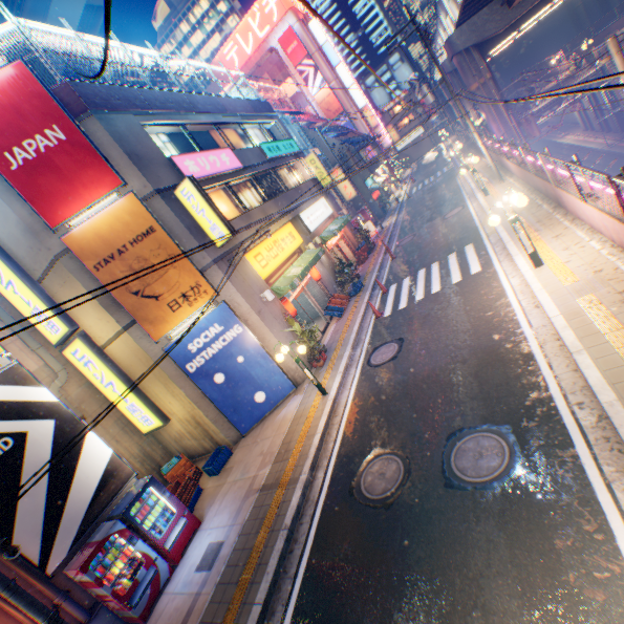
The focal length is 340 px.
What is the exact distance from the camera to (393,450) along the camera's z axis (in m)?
7.61

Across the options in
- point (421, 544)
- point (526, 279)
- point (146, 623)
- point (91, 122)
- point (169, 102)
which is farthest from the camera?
point (169, 102)

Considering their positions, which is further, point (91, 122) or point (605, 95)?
point (605, 95)

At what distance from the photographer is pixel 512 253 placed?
37.0 ft

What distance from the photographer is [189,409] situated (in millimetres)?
12318

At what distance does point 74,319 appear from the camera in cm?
1176

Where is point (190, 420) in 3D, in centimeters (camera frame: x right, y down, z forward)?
(-460, 408, 1261)

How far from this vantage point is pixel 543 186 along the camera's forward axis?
12346 millimetres

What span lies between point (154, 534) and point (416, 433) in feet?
23.8

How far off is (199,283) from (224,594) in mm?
8653

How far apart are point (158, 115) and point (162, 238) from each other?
5851 mm

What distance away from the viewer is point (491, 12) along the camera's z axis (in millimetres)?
25645

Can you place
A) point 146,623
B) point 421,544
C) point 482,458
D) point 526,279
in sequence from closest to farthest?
point 421,544
point 482,458
point 146,623
point 526,279

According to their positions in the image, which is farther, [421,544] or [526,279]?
[526,279]

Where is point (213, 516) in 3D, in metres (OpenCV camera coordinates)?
(-2.82, 5.84, 9.55)

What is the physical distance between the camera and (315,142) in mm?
34577

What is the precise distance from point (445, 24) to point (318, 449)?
1396 inches

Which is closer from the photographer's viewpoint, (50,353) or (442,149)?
(50,353)

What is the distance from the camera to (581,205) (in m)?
9.13

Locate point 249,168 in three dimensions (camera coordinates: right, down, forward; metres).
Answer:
(-3.26, -7.43, 17.29)

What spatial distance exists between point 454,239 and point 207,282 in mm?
11973

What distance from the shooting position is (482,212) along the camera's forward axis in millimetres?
17210

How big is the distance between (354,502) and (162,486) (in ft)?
18.1
